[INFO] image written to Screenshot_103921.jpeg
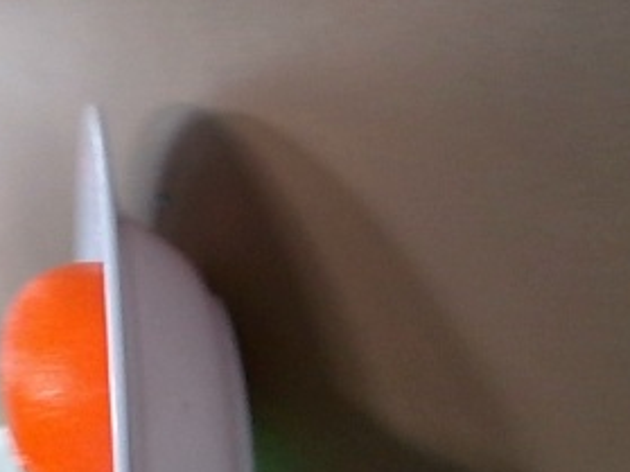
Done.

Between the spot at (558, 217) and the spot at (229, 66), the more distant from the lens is the spot at (229, 66).
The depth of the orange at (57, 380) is 21.5 cm.
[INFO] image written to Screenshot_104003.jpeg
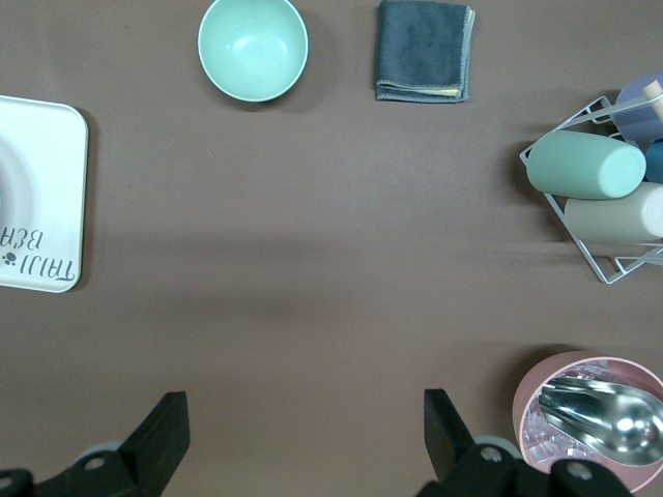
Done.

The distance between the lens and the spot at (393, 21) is 51.8 cm.
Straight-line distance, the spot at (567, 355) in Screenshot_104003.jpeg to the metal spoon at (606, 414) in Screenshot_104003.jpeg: 8.6 cm.
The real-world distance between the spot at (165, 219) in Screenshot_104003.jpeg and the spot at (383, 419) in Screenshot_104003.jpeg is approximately 43.5 cm.
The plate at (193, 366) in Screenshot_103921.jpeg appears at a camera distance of 18.8 cm.
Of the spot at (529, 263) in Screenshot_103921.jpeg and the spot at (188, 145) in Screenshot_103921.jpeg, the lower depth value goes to the spot at (529, 263) in Screenshot_103921.jpeg.
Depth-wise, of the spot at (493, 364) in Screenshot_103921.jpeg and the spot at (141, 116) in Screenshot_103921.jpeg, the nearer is the spot at (493, 364) in Screenshot_103921.jpeg.
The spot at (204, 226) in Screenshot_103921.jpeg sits 26.5 cm from the camera.
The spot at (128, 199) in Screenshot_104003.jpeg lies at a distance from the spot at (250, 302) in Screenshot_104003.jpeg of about 22.8 cm.
